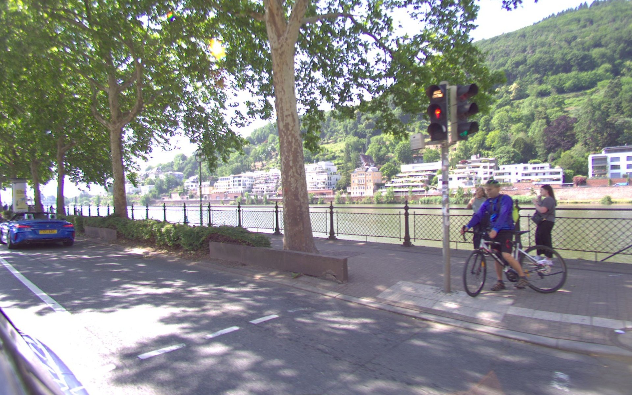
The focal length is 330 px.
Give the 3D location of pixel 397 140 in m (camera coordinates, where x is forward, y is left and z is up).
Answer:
(11.33, -2.99, 1.87)

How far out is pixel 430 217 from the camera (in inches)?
355

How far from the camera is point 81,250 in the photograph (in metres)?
11.8

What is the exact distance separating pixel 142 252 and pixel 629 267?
12717mm

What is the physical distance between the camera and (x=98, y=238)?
598 inches

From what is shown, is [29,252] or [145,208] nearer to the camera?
[29,252]

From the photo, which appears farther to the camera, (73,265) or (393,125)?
(393,125)

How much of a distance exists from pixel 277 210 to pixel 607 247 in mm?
9766

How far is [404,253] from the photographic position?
28.4ft

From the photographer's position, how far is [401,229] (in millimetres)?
9594

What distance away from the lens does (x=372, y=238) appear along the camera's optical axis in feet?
33.9

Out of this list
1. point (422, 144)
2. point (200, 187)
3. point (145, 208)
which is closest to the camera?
point (422, 144)

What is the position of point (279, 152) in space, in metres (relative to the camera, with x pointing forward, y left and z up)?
(8.19, 0.79, 1.05)

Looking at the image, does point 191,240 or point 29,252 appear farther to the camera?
point 29,252

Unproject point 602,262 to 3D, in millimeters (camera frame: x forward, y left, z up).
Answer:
(6789, -6018, -1328)

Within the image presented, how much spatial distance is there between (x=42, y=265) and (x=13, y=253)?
3715 mm

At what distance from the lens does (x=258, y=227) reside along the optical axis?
45.9ft

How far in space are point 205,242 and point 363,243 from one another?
492cm

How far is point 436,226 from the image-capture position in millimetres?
8839

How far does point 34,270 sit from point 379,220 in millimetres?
8940

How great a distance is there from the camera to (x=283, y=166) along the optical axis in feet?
27.1

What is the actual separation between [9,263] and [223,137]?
1183 cm

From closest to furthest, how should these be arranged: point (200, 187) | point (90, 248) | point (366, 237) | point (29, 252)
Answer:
point (366, 237), point (29, 252), point (90, 248), point (200, 187)
